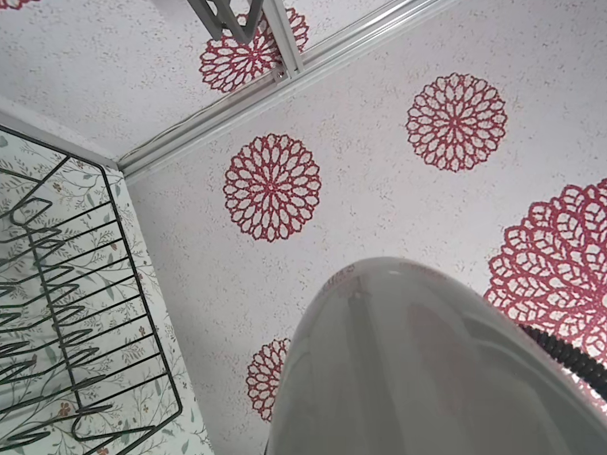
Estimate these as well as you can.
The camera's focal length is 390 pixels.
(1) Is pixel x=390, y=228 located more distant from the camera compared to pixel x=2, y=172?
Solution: yep
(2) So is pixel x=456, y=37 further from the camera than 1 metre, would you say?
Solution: nope
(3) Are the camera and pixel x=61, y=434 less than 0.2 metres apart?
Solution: nope
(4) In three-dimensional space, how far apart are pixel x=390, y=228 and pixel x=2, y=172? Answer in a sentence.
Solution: I'd say 0.603 metres.
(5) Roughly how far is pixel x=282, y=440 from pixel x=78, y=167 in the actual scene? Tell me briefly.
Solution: Estimated: 0.684 metres.
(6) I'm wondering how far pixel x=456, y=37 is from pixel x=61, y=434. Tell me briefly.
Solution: Estimated: 0.829 metres.
